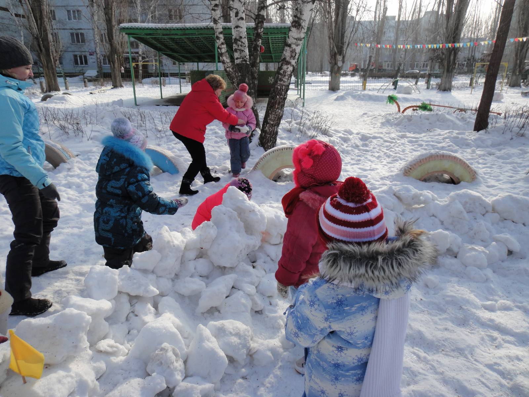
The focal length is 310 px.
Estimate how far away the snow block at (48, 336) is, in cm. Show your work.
Opposite edges: (17, 335), (90, 317)
True size ~ 37.8 cm
Size in pixels = sqrt((90 - 17)**2 + (335 - 317)**2) = 75 px
Distance from the camera = focal length * true size / size in pixels = 310 * 37.8 / 75 = 156.2 cm
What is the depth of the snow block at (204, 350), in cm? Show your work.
Opposite edges: (204, 326), (188, 376)
True size ~ 29.8 cm
Size in pixels = sqrt((204 - 188)**2 + (376 - 326)**2) = 52 px
Distance from the camera = focal length * true size / size in pixels = 310 * 29.8 / 52 = 177.7 cm
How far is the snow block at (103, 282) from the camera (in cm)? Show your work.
Opposite edges: (98, 265), (98, 299)
True size ~ 22.5 cm
Size in pixels = 299 - 265 = 34 px
Distance from the camera = focal length * true size / size in pixels = 310 * 22.5 / 34 = 205.1 cm
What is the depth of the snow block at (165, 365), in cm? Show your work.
Opposite edges: (151, 354), (184, 376)
True size ~ 21.6 cm
Size in pixels = sqrt((184 - 151)**2 + (376 - 354)**2) = 40 px
Distance from the camera = focal length * true size / size in pixels = 310 * 21.6 / 40 = 167.4 cm
